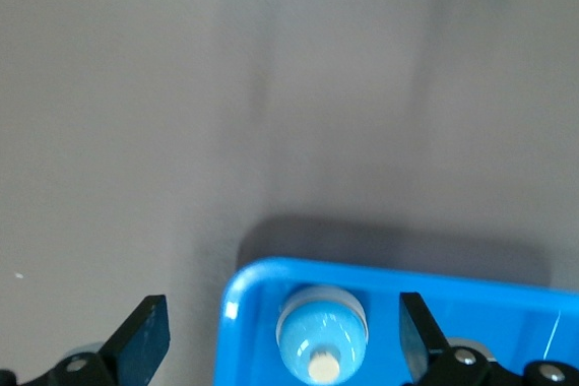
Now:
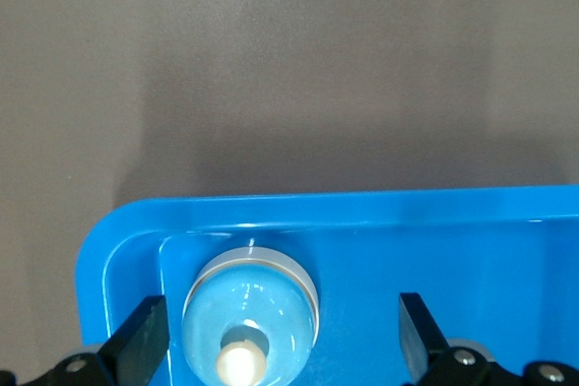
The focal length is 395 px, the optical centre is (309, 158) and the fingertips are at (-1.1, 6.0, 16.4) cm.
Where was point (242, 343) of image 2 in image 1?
[324, 355]
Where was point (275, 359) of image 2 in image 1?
[343, 365]
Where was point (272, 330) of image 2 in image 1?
[343, 348]
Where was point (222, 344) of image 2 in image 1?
[312, 354]
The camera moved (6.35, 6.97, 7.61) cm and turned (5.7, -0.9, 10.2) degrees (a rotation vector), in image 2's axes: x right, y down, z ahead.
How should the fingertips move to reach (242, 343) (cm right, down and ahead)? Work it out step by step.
Same point in image 1: (324, 355)
Lens distortion: small
With the camera's turn undone = (324, 355) rotated by (-5.7, 0.9, -10.2) degrees = (372, 400)
Parallax in x = 372 − 242 = 130 px
Pixels from centre = 372 − 309 = 63 px
Depth = (focal length × move right − pixels from centre × move ahead) / parallax = (395 × 6.35 − 63 × 7.61) / 130 = (2508.25 − 479.43) / 130 = 2028.82 / 130 = 15.6 cm
Right of the camera = (x − centre x) × depth / focal length = (242 − 309) × 15.6 / 395 = -2.6 cm
Down from the camera = (y − centre y) × depth / focal length = (343 − 158) × 15.6 / 395 = 7.3 cm
From the fingertips = (right, down, depth) − fingertips = (-2.6, 7.3, 15.6) − (-1.1, 6.0, 16.4) = (-1.5, 1.3, -0.8) cm
Between the fingers? maybe
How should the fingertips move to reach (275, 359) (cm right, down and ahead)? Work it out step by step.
Same point in image 1: (343, 365)
Lens distortion: small
With the camera's turn undone = (343, 365) rotated by (-5.7, 0.9, -10.2) degrees = (393, 408)
Parallax in x = 393 − 275 = 118 px
Pixels from centre = 393 − 309 = 84 px
Depth = (focal length × move right − pixels from centre × move ahead) / parallax = (395 × 6.35 − 84 × 7.61) / 118 = (2508.25 − 639.24) / 118 = 1869.01 / 118 = 15.8 cm
Right of the camera = (x − centre x) × depth / focal length = (275 − 309) × 15.8 / 395 = -1.4 cm
Down from the camera = (y − centre y) × depth / focal length = (359 − 158) × 15.8 / 395 = 8.0 cm
From the fingertips = (right, down, depth) − fingertips = (-1.4, 8.0, 15.8) − (-1.1, 6.0, 16.4) = (-0.3, 2.0, -0.6) cm
Between the fingers? no
